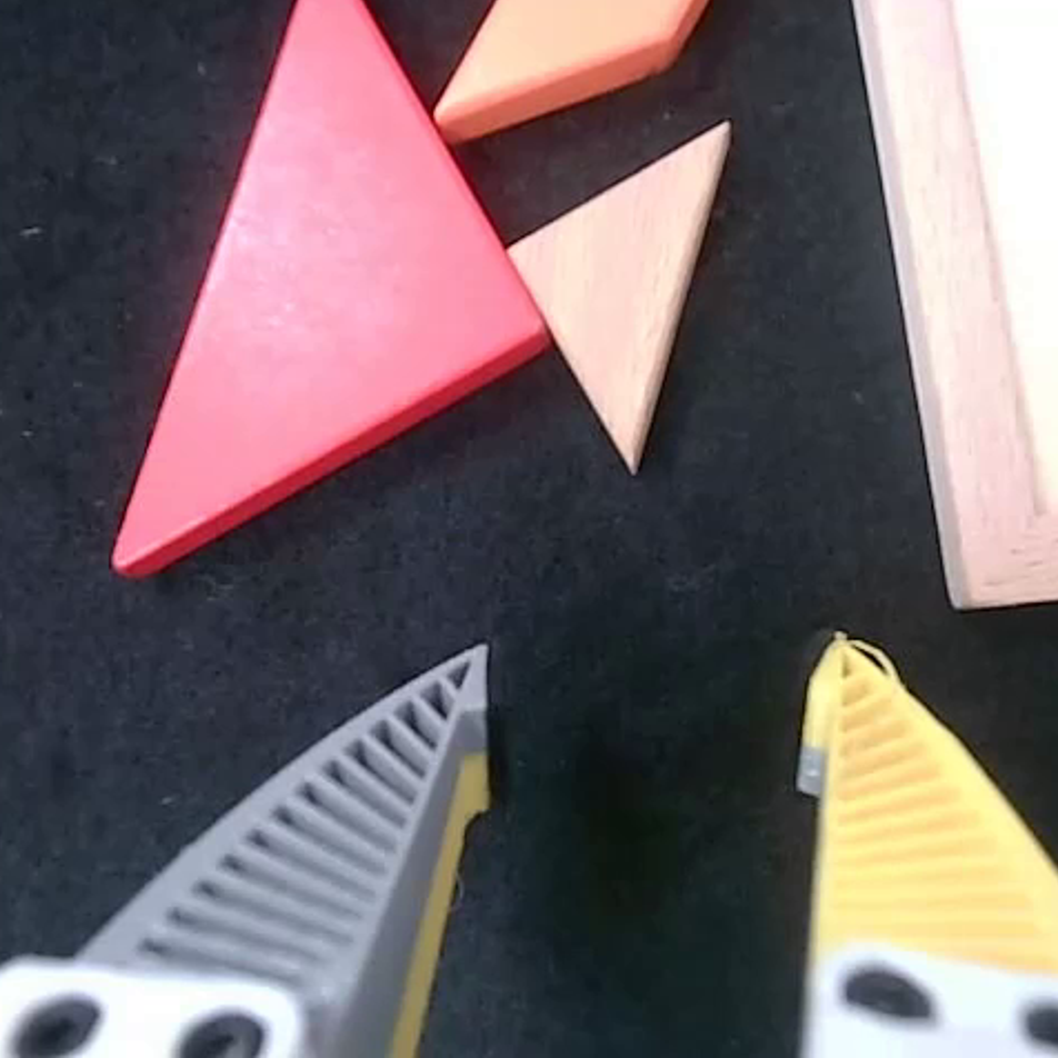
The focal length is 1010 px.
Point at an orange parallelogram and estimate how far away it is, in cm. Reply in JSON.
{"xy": [574, 50], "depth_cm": 13.8}
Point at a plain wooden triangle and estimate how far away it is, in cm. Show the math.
Position in the image: (630, 278)
Opposite edges: (509, 250), (684, 299)
Size in the image = sqrt((684 - 509)^2 + (299 - 250)^2) = 182 px
Physical size: about 2.5 cm
Depth = focal length * physical size / size in the image = 1010 * 2.5 / 182 = 13.9 cm
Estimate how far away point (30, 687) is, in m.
0.14
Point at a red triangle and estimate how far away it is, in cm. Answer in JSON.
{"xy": [316, 292], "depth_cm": 14.0}
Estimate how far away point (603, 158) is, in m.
0.14
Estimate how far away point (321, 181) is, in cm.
14.1
